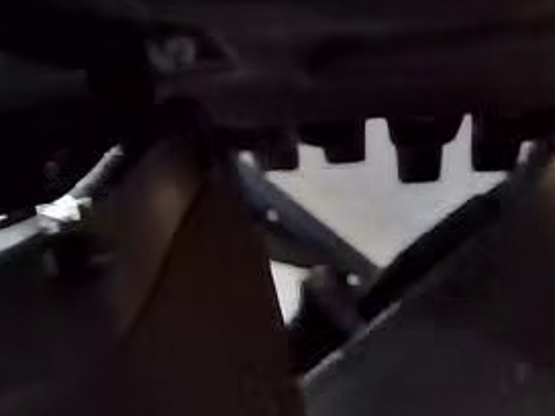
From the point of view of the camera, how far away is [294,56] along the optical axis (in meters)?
0.064

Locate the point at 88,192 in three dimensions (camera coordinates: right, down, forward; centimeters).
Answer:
(-1.6, -0.1, 5.4)

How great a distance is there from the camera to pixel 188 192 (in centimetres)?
6.7

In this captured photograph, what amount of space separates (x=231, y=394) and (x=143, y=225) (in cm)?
2.4

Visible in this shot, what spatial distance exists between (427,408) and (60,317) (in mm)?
97

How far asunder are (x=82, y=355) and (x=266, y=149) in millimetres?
44

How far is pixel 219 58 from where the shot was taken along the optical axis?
2.57 inches

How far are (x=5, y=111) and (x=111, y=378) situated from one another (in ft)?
0.095

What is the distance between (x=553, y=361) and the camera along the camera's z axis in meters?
0.127

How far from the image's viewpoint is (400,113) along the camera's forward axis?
7.5cm

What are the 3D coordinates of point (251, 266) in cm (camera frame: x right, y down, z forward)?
(-0.3, 0.7, 7.8)

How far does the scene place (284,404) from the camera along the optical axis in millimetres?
81

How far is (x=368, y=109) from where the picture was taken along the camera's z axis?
0.073 m

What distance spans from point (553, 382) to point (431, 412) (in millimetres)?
27

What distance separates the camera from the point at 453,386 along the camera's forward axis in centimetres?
12.8

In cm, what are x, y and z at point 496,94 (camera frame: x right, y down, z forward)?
(2.5, -1.3, 7.0)

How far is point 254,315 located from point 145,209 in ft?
0.079

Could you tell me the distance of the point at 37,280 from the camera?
0.052m
